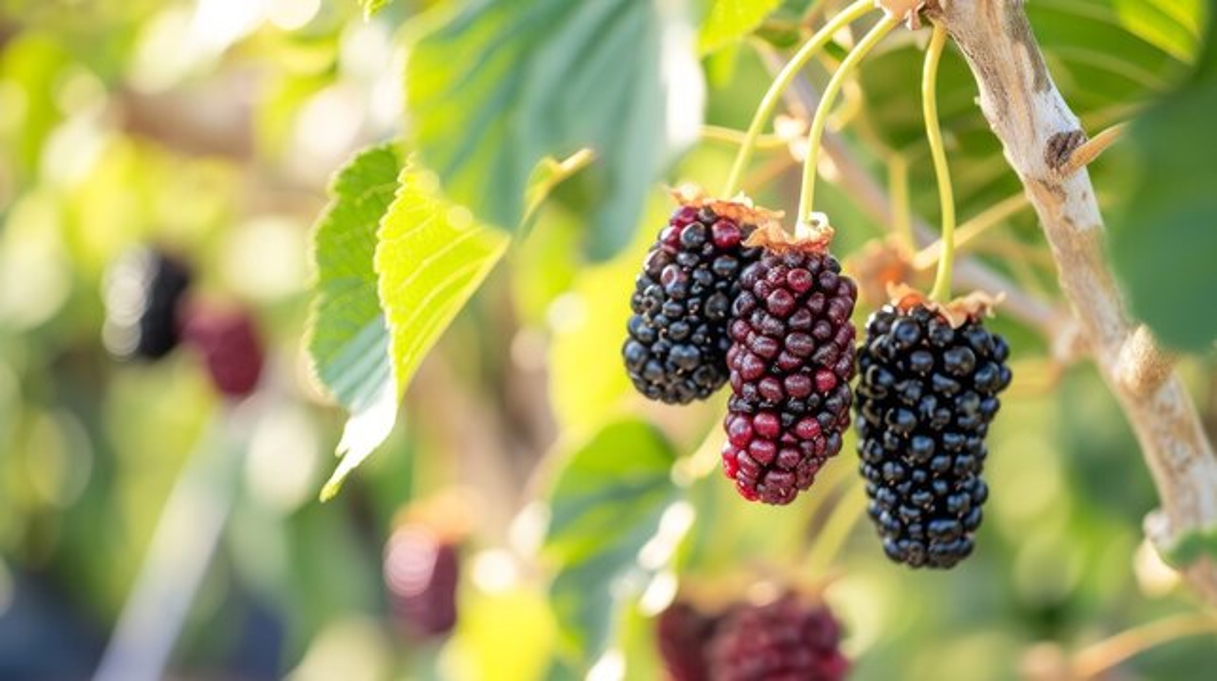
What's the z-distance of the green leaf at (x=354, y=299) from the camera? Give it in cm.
About 29.6cm
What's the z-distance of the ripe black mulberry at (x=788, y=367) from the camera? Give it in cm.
About 25.9cm
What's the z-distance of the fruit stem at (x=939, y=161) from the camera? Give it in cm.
About 27.2cm
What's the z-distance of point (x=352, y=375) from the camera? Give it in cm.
About 28.8cm
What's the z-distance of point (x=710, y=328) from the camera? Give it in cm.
About 27.4cm
